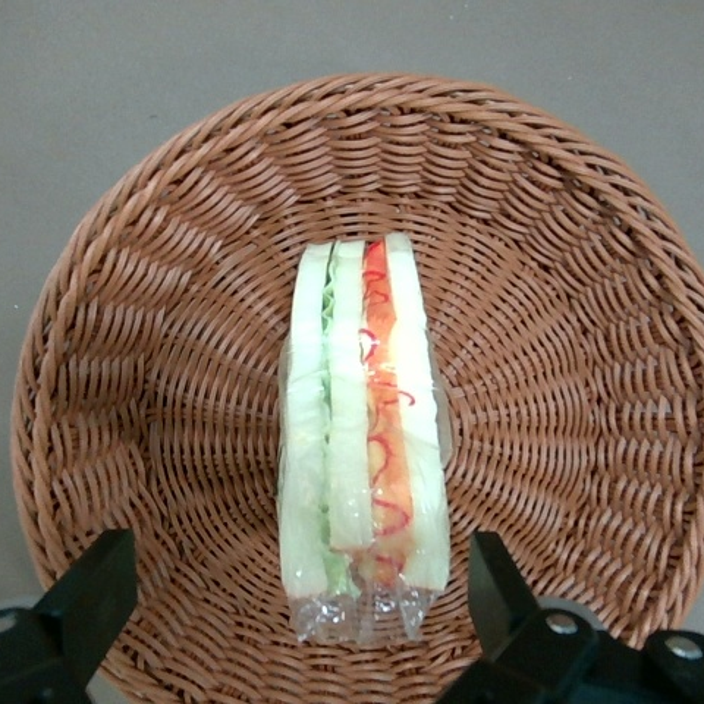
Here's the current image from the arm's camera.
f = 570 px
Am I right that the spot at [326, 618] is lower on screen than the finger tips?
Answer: yes
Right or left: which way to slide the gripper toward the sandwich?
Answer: right
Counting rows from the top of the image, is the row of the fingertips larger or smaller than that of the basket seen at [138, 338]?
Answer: larger
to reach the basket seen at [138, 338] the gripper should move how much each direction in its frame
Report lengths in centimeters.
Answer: left 8.1 cm; up 4.6 cm; forward 9.9 cm
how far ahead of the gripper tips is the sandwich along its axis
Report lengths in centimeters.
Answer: approx. 1.8 cm
